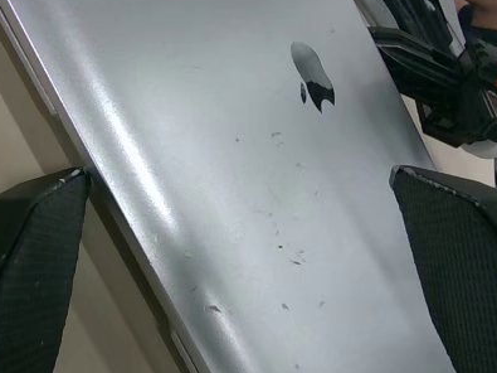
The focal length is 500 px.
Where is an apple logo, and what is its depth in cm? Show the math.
Position in the image: (307, 61)
Opposite edges: (295, 41), (325, 99)
Size in pixels = √((325 − 295)² + (99 − 41)²) = 65 px
True size ≈ 2.3 cm
Distance = focal length × true size ÷ size in pixels = 500 × 2.3 ÷ 65 = 17.7 cm
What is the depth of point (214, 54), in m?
0.13
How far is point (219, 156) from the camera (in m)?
0.12
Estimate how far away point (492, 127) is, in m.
0.27
